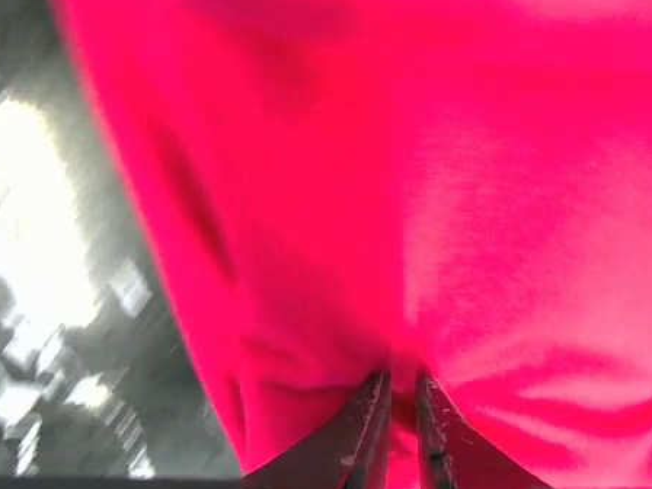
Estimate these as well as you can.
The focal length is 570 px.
Along the approach vector, what's the offset from the TCP to the crimson fabric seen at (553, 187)?
Answer:
Roughly 2.9 centimetres.
Would you need to slide right to line up with the crimson fabric? True or false?
Answer:
true
